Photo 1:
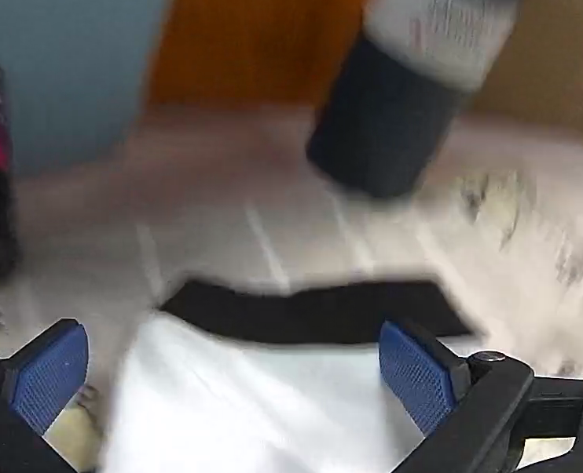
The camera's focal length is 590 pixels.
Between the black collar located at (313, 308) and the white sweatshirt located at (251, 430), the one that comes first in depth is the white sweatshirt.
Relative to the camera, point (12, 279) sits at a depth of 6.1 inches.
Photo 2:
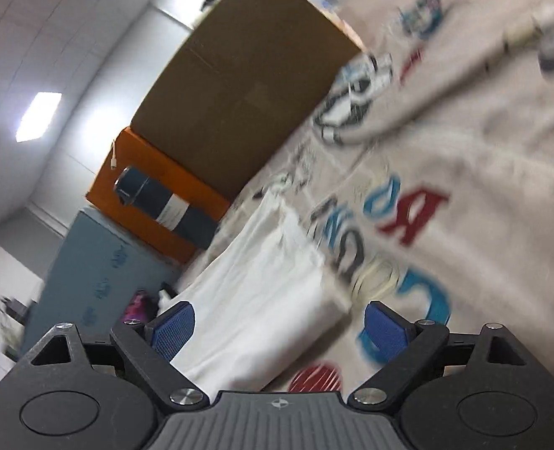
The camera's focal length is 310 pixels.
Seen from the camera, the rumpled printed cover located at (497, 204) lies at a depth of 4.8 inches.
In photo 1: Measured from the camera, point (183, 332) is 6.4 inches away.
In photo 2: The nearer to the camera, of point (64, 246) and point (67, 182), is point (64, 246).
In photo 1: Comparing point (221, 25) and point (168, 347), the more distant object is point (221, 25).
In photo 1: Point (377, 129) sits 9.4 inches from the camera.
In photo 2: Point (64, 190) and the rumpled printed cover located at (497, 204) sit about 185.5 inches from each other.
